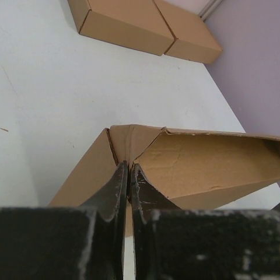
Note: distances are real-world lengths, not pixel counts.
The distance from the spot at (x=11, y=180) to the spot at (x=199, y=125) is 18.1 inches.
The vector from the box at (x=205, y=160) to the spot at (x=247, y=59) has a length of 27.7 inches.
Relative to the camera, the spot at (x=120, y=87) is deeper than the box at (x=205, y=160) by 10.3 inches.
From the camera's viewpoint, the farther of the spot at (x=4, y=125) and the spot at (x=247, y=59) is the spot at (x=247, y=59).
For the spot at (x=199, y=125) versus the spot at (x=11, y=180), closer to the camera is the spot at (x=11, y=180).
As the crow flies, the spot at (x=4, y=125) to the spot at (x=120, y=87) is 10.0 inches.
